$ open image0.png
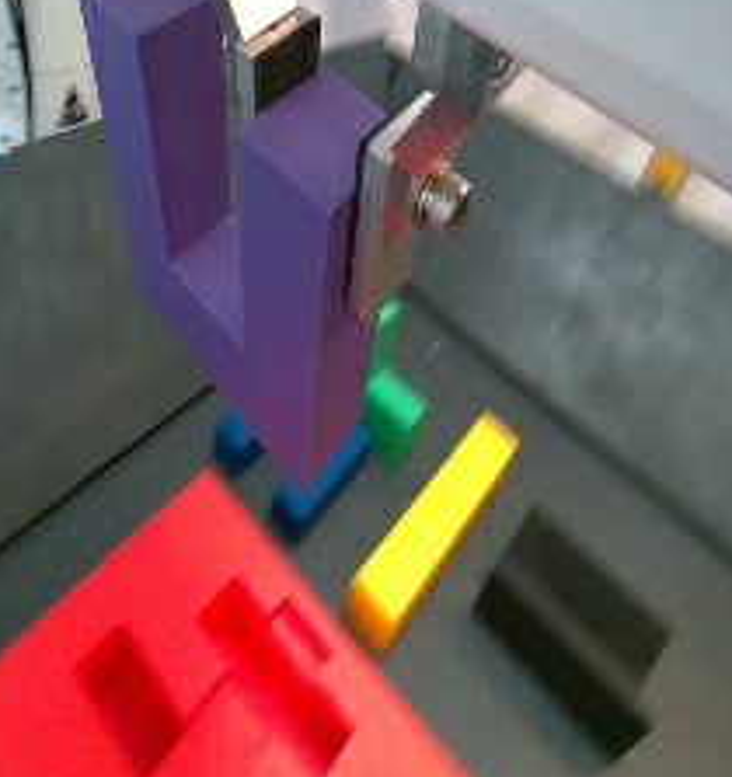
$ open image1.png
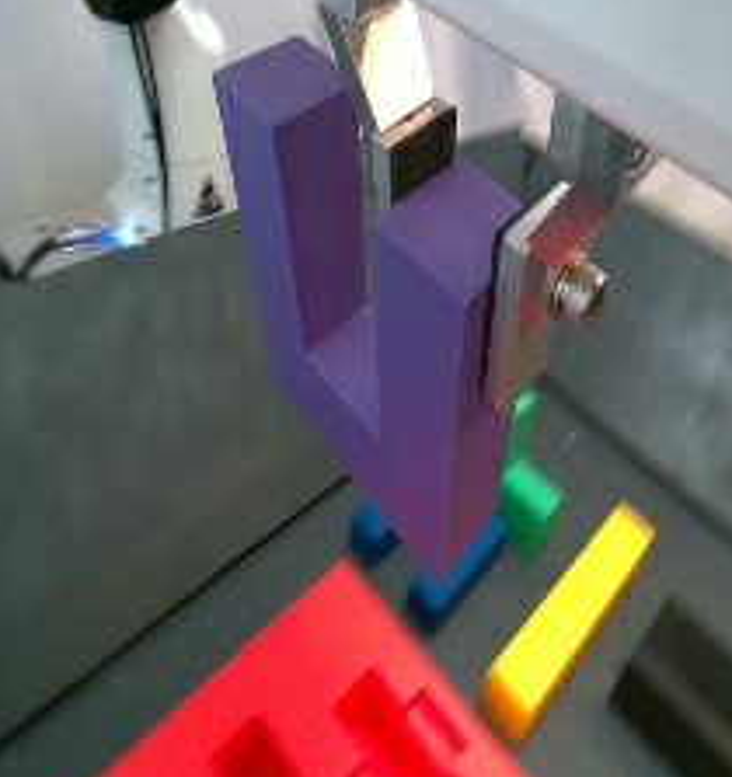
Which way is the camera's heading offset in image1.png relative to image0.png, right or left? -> left
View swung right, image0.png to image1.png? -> no
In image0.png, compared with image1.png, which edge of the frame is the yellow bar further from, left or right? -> right
